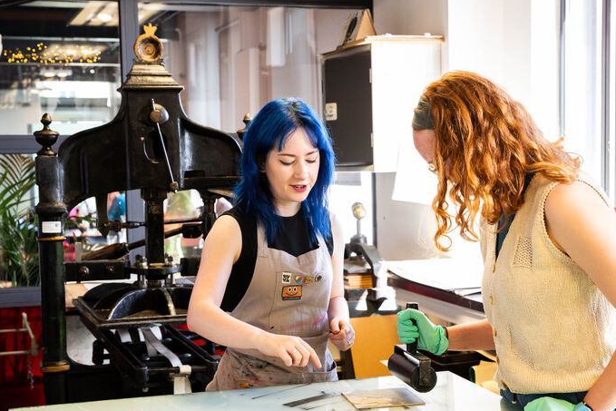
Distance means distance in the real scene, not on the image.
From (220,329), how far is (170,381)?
46cm

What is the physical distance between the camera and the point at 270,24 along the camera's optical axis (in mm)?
4591

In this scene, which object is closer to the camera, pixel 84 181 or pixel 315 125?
pixel 315 125

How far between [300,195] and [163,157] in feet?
1.81

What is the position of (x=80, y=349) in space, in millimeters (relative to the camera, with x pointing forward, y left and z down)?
(4265, 1244, 789)

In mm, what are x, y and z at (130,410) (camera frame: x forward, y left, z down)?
(1602, 366, 422)

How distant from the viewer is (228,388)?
190cm

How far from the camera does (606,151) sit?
336 centimetres

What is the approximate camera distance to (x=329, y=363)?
1951 mm

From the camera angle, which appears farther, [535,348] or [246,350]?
[246,350]

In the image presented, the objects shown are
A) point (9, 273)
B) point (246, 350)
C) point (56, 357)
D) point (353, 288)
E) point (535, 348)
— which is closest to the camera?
point (535, 348)

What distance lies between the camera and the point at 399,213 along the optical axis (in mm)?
4369

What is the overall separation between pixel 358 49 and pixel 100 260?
195cm

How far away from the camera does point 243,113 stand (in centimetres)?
452

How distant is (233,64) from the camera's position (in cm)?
456

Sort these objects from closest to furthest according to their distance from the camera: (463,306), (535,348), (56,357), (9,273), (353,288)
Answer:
(535,348) < (56,357) < (463,306) < (353,288) < (9,273)

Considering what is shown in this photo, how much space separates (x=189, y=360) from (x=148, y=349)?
0.18 m

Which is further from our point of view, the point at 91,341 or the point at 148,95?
the point at 91,341

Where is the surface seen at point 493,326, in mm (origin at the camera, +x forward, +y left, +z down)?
(1620, -386, 252)

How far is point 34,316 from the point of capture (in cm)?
423

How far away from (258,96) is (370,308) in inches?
65.2

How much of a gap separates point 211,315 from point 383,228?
300 cm

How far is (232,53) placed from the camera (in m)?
4.56
